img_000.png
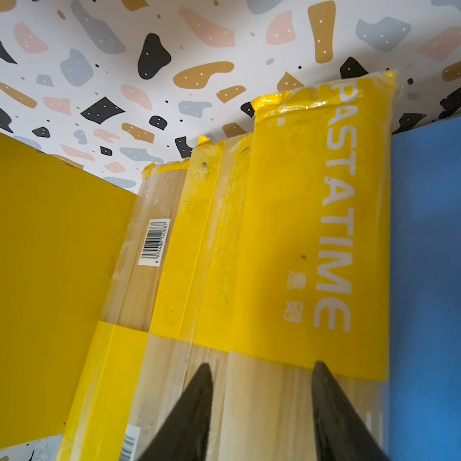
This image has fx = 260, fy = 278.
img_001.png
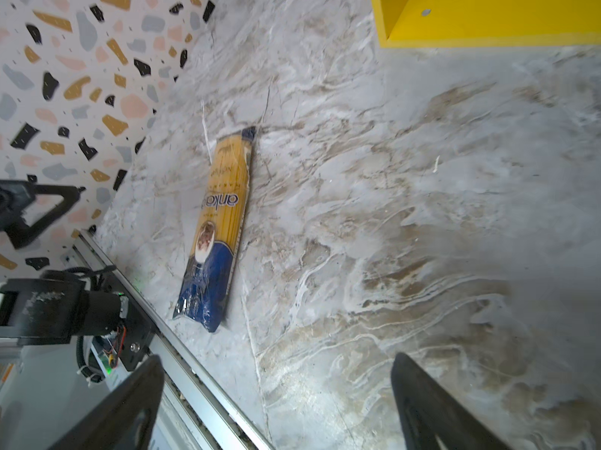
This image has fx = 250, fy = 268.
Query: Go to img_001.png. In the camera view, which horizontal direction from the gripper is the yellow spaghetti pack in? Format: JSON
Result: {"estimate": "left"}
